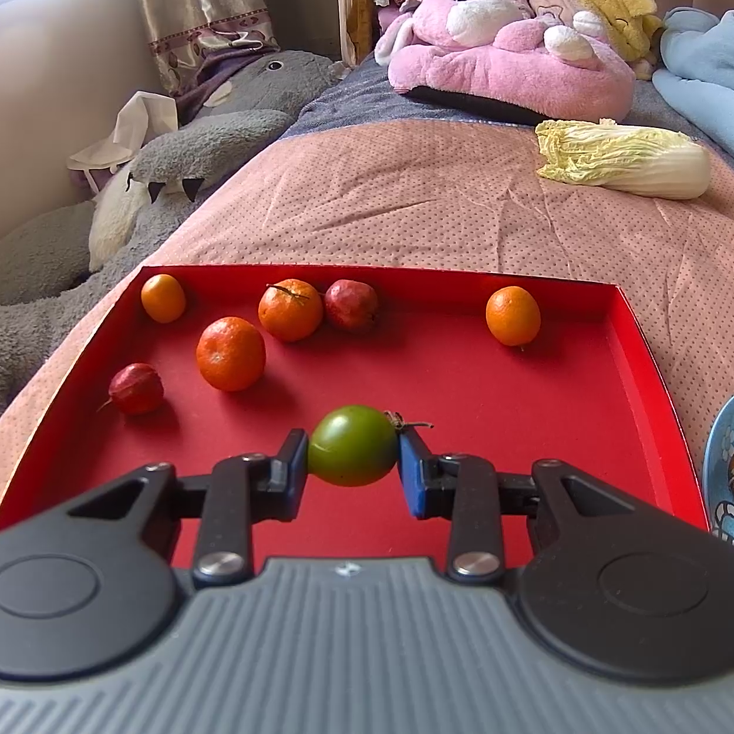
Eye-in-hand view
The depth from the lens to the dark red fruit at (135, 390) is 21.7 cm.
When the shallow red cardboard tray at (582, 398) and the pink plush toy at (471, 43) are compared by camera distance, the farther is the pink plush toy.
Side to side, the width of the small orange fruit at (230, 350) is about 3.9 cm.
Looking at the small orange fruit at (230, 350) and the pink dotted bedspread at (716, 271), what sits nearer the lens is the small orange fruit.
